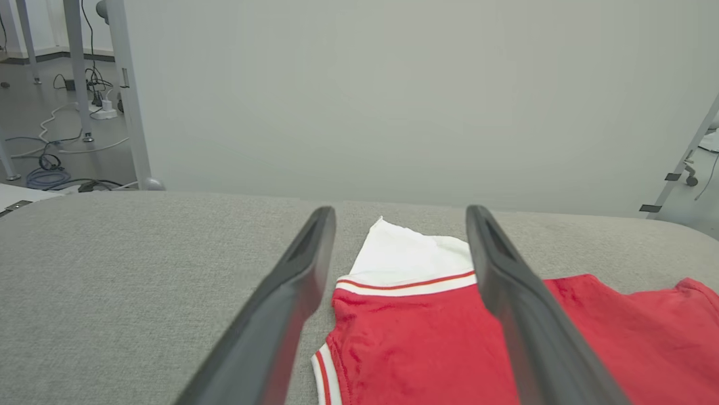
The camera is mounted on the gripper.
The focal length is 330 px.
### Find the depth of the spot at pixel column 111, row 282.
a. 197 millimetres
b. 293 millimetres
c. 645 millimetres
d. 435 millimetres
b

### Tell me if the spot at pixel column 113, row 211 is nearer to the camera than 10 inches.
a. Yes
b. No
b

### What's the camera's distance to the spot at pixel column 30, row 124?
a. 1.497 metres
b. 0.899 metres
a

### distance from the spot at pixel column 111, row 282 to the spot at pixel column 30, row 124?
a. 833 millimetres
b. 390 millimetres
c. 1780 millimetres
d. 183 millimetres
c

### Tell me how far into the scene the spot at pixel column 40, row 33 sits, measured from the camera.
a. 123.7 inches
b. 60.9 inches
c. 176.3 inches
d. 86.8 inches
d

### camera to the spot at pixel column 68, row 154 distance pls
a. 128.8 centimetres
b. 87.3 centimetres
a

